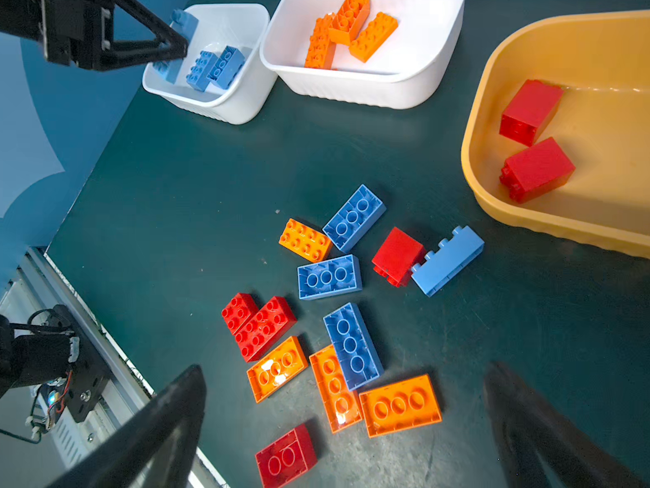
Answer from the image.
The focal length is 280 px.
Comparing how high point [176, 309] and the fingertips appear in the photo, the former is higher.
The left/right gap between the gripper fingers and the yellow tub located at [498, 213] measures 5 inches right.
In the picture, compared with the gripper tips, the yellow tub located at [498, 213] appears higher.
